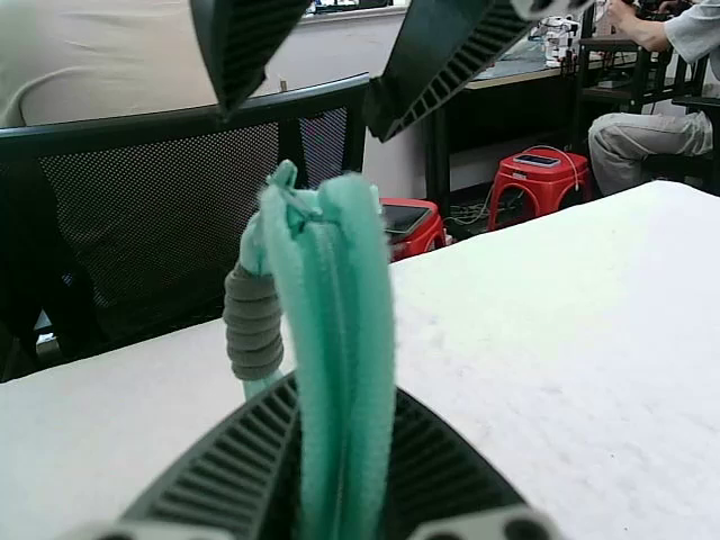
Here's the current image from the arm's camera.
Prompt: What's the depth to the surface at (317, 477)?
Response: roughly 98 mm

